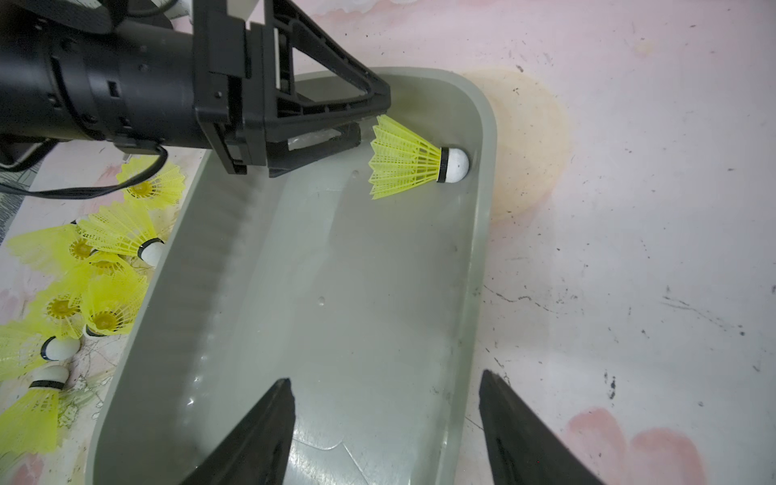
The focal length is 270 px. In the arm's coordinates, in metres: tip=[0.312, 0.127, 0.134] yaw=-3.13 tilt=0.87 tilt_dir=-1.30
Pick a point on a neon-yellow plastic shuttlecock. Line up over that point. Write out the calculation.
Neon-yellow plastic shuttlecock: at (114, 294)
Spot straight below the gripper: (431, 370)
Error right in the image: about -0.334 m
Error up in the image: about 0.063 m
Image right, in the arm's axes = (cos(yaw), sin(yaw)) = (cos(-3.13), sin(-3.13)) = (-1.000, -0.012)
Image up, in the arm's axes = (-sin(yaw), cos(yaw)) = (0.012, -1.000)
Move = error right * image right + error up * image up = -0.334 * (-1.000, -0.012) + 0.063 * (0.012, -1.000) = (0.335, -0.059) m
New position = tip + move = (0.312, 0.127) + (0.335, -0.059) = (0.647, 0.068) m
Length of the move = sqrt(0.335^2 + (-0.059)^2) = 0.340 m
Lined up before the move (within 0.02 m)? 0.340 >= 0.02, so no
